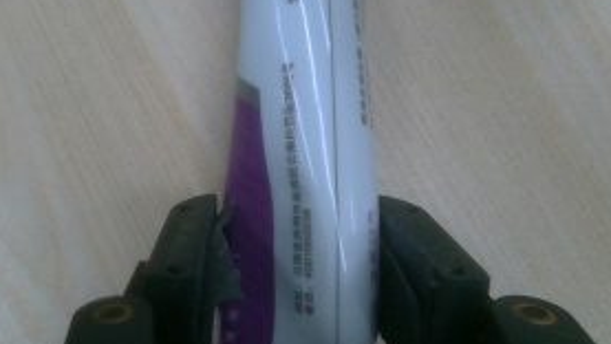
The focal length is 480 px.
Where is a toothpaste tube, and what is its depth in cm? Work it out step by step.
Location: (298, 325)
Opposite edges: (225, 198), (375, 203)
Apparent span = √((375 - 225)² + (203 - 198)²) = 150 px
Physical span ≈ 2.6 cm
Depth = focal length × physical span / apparent span = 480 × 2.6 / 150 = 8.3 cm
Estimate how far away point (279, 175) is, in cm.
8.5
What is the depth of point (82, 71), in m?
0.122
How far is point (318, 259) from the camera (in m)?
0.082
